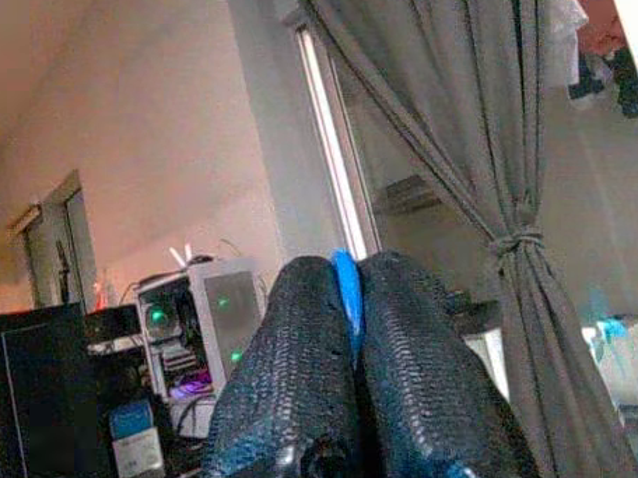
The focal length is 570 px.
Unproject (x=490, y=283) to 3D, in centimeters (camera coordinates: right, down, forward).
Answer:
(41.0, 10.5, 136.3)

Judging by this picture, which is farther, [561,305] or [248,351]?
[561,305]

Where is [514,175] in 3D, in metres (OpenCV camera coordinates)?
(0.452, -0.149, 1.309)

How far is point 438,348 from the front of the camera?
0.07 metres

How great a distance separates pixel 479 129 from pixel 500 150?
73mm

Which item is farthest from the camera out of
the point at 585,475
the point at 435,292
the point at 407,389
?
the point at 585,475

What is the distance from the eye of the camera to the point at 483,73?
51.91 inches

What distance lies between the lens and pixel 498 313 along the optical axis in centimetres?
134.6

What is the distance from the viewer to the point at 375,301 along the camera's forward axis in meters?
0.08

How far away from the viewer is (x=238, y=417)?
63 millimetres

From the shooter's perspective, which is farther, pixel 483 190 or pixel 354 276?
pixel 483 190

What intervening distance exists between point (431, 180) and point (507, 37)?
0.38 metres

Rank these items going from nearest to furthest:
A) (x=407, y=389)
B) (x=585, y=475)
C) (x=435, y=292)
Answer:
(x=407, y=389), (x=435, y=292), (x=585, y=475)

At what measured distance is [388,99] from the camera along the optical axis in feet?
4.76

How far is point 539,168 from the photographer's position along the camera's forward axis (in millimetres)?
1279

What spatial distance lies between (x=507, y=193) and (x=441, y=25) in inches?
17.21

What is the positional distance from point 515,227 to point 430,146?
289 mm

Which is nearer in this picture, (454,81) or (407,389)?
(407,389)

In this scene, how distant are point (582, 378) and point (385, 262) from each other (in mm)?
1294

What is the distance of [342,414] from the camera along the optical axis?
6.1cm

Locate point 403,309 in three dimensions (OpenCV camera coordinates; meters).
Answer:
(0.011, 0.009, 0.076)

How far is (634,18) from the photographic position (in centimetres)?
123.7

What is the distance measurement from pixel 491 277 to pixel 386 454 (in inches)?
53.61
